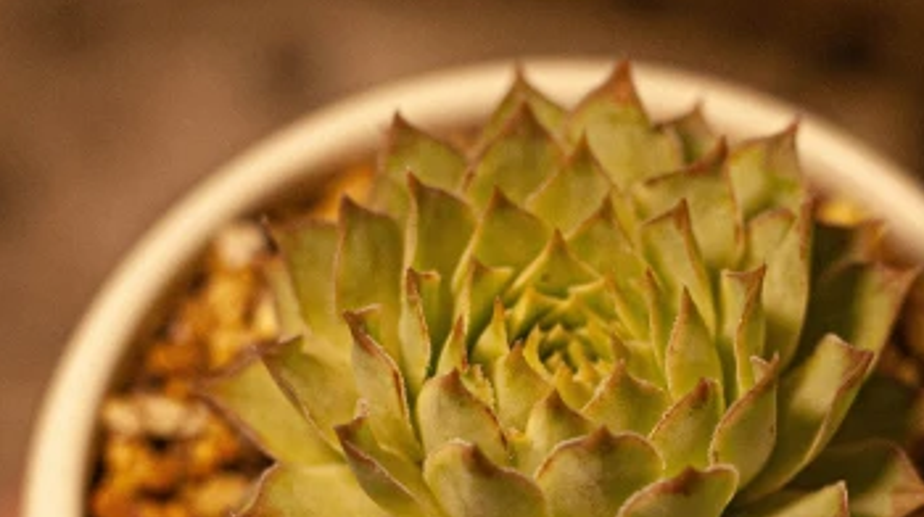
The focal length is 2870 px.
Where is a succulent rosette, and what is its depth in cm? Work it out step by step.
Location: (576, 423)
Opposite edges: (260, 481), (904, 386)
Span in pixels = sqrt((904 - 260)^2 + (481 - 386)^2) = 651 px
Real span: about 5.4 cm
Distance = focal length * real span / span in pixels = 2870 * 5.4 / 651 = 23.8 cm
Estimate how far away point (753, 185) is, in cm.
25.2
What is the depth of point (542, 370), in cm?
23.6
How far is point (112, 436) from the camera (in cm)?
26.4
